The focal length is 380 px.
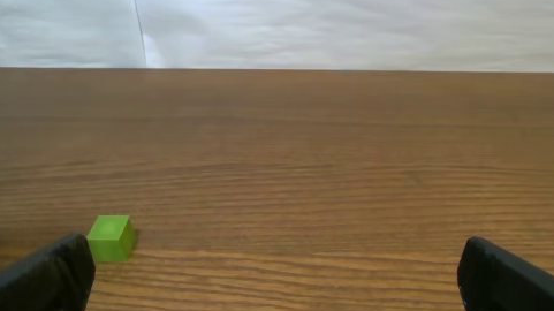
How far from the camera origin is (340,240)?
1.065ft

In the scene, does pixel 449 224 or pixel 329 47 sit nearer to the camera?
pixel 449 224

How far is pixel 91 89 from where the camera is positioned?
56.7 cm

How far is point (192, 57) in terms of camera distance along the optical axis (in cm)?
62.2

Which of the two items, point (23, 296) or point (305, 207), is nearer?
point (23, 296)

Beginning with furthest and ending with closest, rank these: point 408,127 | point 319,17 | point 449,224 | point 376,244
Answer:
point 319,17
point 408,127
point 449,224
point 376,244

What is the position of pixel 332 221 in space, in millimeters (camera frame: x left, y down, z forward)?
(-50, 59, 343)

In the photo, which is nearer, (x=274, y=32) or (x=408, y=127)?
(x=408, y=127)

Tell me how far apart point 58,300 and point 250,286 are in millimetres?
213

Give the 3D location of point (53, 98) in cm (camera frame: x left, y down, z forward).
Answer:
(32.6, -8.3, 54.2)

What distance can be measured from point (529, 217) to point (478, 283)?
1.041 ft

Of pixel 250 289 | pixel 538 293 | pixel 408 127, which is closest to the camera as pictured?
pixel 538 293

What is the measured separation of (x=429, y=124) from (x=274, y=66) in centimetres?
27.1

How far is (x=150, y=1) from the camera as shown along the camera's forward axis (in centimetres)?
56.9

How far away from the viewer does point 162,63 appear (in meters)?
0.63

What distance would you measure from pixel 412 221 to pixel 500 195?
0.10 metres

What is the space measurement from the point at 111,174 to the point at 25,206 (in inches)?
3.19

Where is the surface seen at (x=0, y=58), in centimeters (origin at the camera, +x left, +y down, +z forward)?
(47.2, -16.6, 62.9)

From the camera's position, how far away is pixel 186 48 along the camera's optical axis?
2.015 ft

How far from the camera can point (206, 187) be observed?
0.38m

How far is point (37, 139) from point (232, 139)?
9.31 inches

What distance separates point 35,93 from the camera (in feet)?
1.81

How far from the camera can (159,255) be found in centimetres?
31.1
